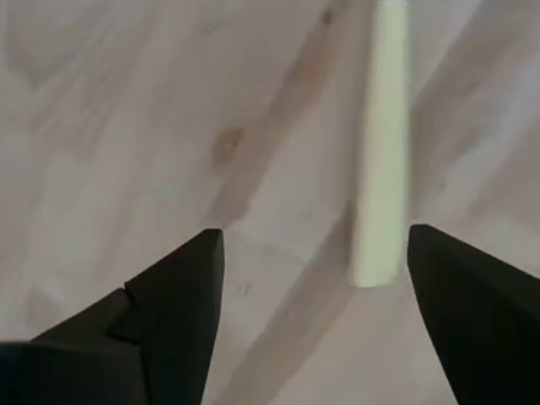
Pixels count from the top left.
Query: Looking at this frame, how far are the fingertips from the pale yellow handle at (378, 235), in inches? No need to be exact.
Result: 3
